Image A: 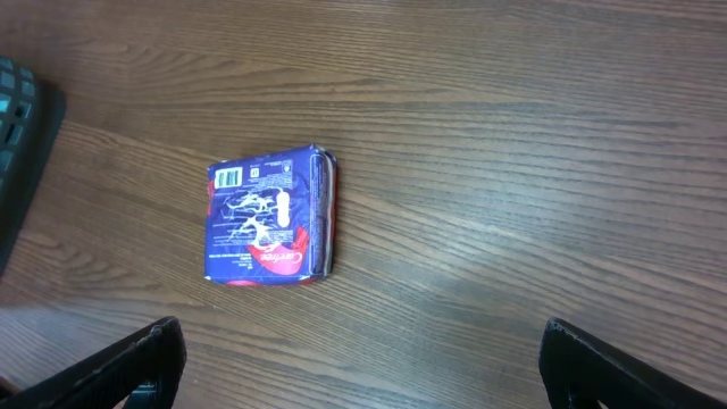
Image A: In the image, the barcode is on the left.
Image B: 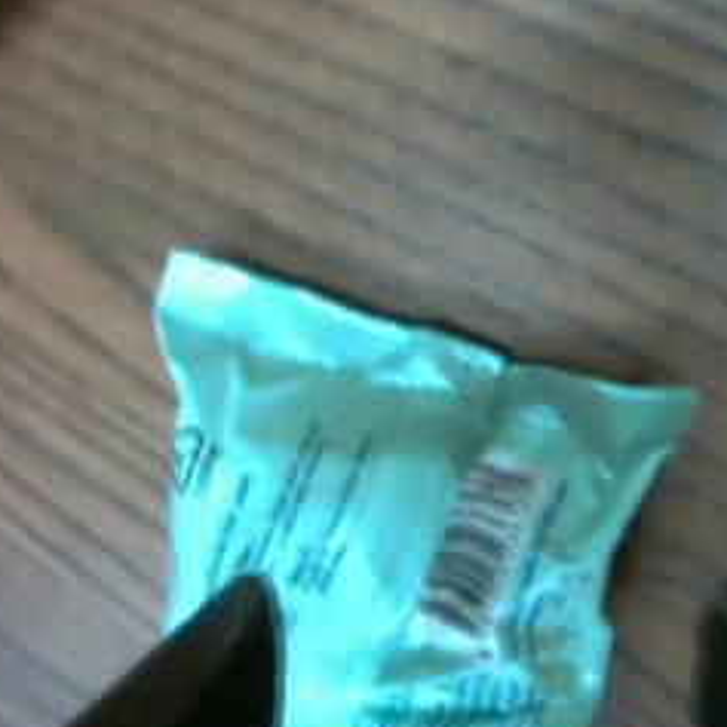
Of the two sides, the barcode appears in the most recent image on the right.
